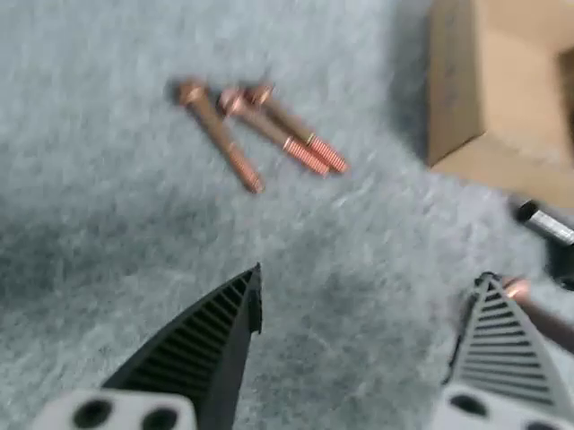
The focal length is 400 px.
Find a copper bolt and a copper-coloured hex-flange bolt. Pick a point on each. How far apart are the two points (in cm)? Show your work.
Copper bolt: pixel (231, 100), depth ~ 22.8 cm
Copper-coloured hex-flange bolt: pixel (257, 94), depth ~ 23.5 cm
Offset across the image ~ 1.5 cm
Depth offset = 23.5 - 22.8 = 0.7 cm
Total distance = sqrt(offset across the image**2 + depth offset**2) = sqrt(1.5**2 + 0.7**2) = 1.7 cm
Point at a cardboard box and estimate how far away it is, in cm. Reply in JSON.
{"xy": [500, 66], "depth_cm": 32.0}
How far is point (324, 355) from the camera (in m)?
0.206
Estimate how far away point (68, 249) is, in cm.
19.1
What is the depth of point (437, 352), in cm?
22.3
